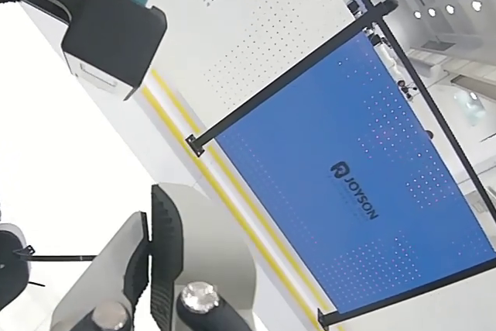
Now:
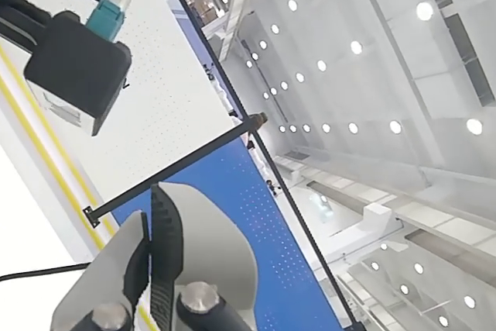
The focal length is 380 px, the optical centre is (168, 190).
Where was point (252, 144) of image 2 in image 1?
[379, 39]
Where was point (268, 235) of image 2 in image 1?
[399, 146]
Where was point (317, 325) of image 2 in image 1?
[462, 246]
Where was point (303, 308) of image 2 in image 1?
[444, 226]
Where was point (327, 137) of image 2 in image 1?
[479, 17]
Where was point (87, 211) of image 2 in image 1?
[189, 140]
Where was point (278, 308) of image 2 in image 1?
[412, 226]
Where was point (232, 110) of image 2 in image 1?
[352, 0]
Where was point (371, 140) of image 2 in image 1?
out of view
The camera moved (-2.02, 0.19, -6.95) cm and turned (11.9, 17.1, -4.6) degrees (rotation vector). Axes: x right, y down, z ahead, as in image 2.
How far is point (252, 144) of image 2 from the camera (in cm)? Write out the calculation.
In image 1: (379, 39)
Lens distortion: too large to triangulate
Depth ≈ 190.8 cm
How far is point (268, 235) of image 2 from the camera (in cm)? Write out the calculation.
In image 1: (399, 146)
Lens distortion: small
Corrected for the turn = (399, 146) rotated by (-11.9, -17.1, 4.6) degrees = (264, 238)
Shift in x = 264 - 268 = -4 px, too small to triangulate
Depth ≈ 200.1 cm
